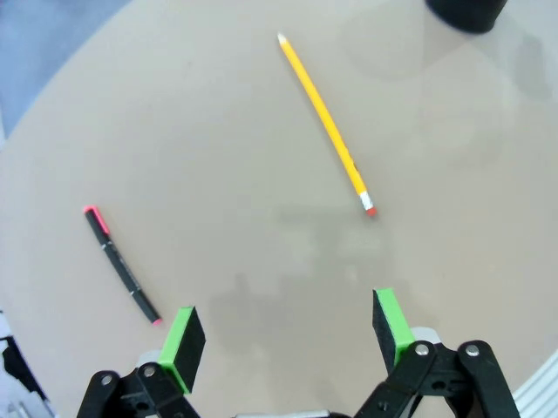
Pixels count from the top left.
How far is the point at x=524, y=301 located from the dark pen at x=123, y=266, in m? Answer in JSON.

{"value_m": 0.366}

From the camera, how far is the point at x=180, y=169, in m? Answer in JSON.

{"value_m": 0.272}

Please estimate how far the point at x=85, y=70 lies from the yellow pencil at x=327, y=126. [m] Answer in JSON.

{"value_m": 0.305}

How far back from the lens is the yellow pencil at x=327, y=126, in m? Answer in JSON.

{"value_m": 0.248}

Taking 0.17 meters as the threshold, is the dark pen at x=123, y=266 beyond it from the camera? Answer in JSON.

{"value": true}

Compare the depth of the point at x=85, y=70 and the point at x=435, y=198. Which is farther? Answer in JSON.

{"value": "point at x=85, y=70"}

